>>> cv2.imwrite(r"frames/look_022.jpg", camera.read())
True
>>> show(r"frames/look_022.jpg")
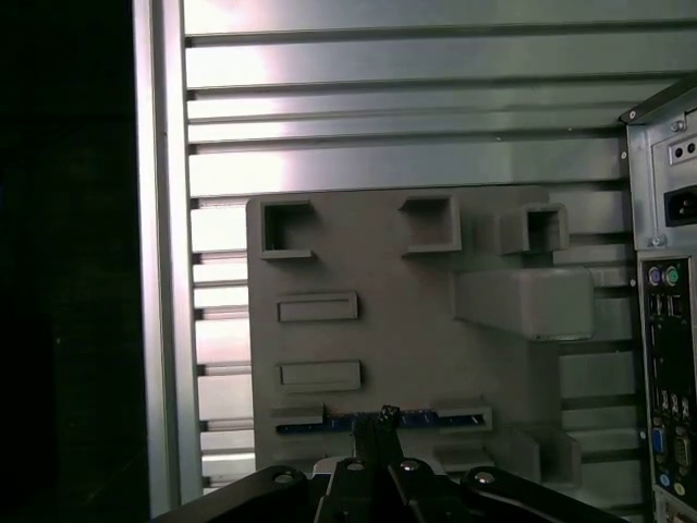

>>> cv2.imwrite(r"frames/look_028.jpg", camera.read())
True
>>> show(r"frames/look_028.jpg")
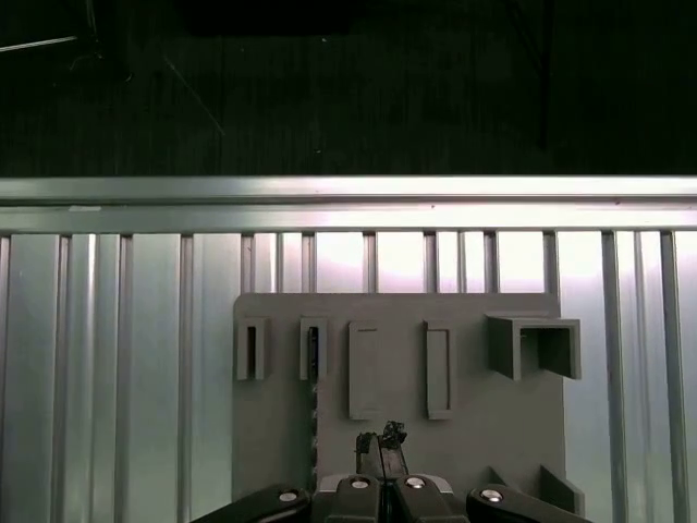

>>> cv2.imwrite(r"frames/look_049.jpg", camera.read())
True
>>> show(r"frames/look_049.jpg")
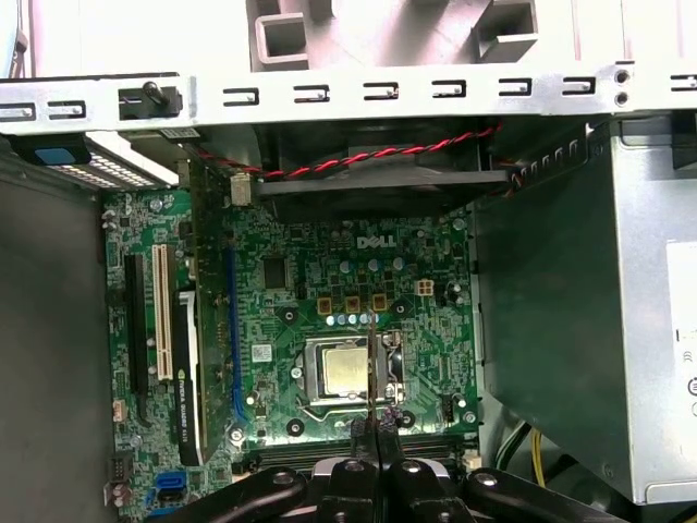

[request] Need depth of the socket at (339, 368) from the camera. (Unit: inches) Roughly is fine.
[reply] around 11 in
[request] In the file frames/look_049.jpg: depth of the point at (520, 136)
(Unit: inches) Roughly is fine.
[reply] around 7 in
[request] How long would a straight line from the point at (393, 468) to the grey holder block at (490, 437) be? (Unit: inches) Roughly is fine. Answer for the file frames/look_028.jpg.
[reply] around 6 in
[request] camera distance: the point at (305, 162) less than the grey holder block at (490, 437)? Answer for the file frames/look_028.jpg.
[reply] no
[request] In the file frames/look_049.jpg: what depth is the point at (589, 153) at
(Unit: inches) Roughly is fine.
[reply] around 7 in
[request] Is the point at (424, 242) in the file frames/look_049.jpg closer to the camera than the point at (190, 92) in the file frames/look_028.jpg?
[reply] yes
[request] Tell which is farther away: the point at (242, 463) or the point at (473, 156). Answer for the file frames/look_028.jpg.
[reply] the point at (473, 156)
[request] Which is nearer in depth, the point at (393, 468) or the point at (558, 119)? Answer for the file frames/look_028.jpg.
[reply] the point at (393, 468)
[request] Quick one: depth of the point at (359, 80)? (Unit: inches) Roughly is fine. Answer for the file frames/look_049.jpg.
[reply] around 5 in
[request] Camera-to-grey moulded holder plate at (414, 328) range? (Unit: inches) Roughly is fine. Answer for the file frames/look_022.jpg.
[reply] around 12 in
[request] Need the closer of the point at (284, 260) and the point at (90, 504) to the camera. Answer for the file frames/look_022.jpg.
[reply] the point at (284, 260)
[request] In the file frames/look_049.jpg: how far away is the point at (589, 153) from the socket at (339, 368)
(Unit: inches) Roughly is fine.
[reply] around 8 in
